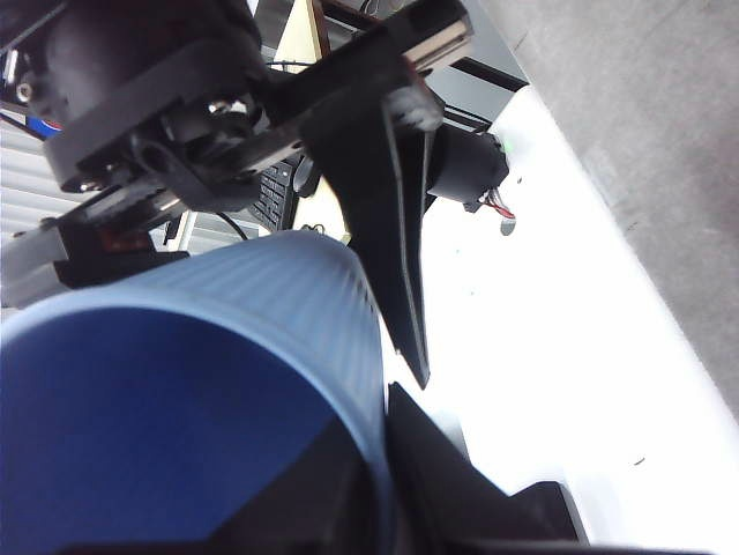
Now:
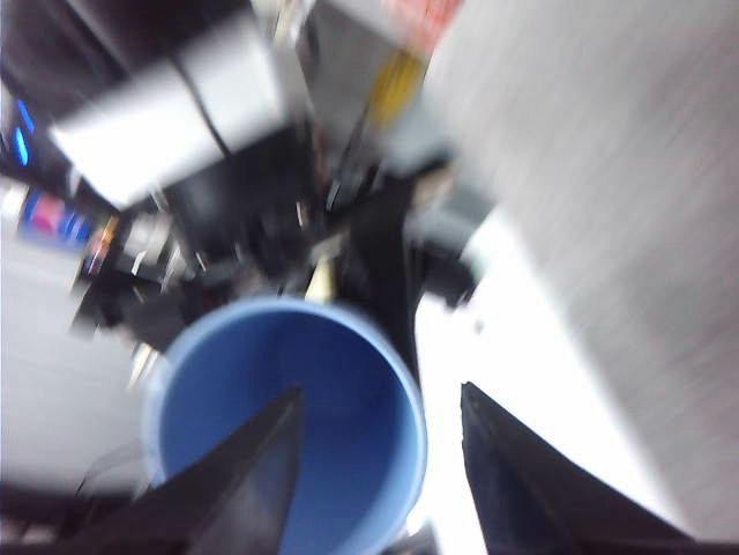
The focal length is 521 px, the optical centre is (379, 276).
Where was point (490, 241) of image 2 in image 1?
[522, 115]
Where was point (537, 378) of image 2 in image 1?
[580, 284]
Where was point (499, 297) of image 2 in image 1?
[534, 186]
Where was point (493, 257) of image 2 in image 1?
[527, 135]
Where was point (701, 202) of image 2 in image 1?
out of view
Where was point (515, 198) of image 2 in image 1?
[555, 56]
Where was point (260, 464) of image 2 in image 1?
on the gripper
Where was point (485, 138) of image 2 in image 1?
out of view
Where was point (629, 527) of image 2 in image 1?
on the gripper
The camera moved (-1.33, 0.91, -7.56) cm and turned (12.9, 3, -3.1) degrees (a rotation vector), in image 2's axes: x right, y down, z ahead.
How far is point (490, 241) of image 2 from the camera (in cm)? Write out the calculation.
In image 1: (522, 115)
Lens distortion: small
Without the rotation = (522, 115) rotated by (-12.9, -3, 3.1) degrees = (493, 245)
Shift in y = 245 - 241 = 4 px, too small to triangulate
Depth by eye ≈ 53.8 cm
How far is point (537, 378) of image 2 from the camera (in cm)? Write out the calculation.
In image 1: (580, 284)
Lens distortion: small
Without the rotation = (580, 284) rotated by (-12.9, -3, 3.1) degrees = (551, 413)
Shift in y = 413 - 378 = 35 px
Pixels from centre = 413 - 276 = 137 px
Depth = (focal length * move down - pixels from centre * move ahead) / shift = (521 * 0.91 - 137 * (-7.56)) / 35 = (474.11 - (-1035.72)) / 35 = 1509.83 / 35 = 43.1 cm
